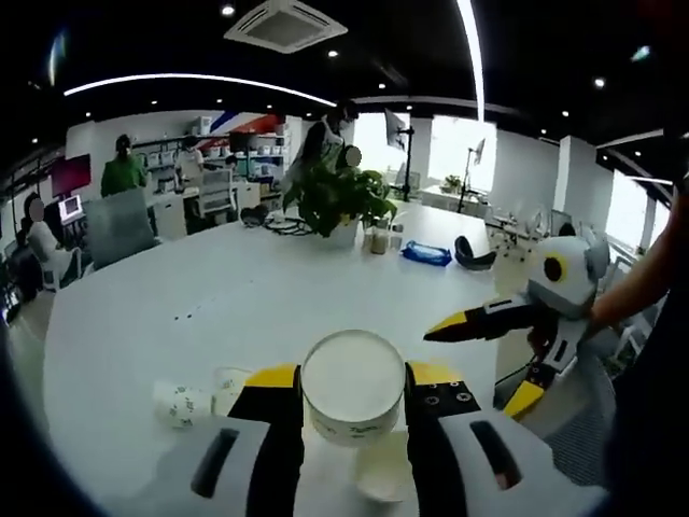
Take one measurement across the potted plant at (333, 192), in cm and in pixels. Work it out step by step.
Actual size ≈ 30.3 cm
Opposite edges: (304, 170), (371, 221)
Apparent size = sqrt((371 - 304)^2 + (221 - 170)^2) = 84 px
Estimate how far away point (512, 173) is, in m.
4.126
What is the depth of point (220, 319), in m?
0.419
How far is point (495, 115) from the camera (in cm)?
389.6
